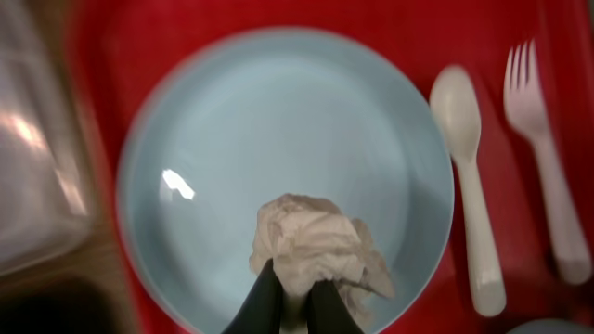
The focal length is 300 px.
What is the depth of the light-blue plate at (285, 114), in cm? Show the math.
True span ≈ 18.8 cm
Opposite edges: (118, 181), (452, 179)
Span in pixels = √((452 - 118)² + (181 - 179)²) = 334 px
Depth = focal length × true span / span in pixels = 300 × 18.8 / 334 = 16.9 cm
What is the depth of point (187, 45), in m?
0.18
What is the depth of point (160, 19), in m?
0.18
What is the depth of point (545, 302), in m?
0.20
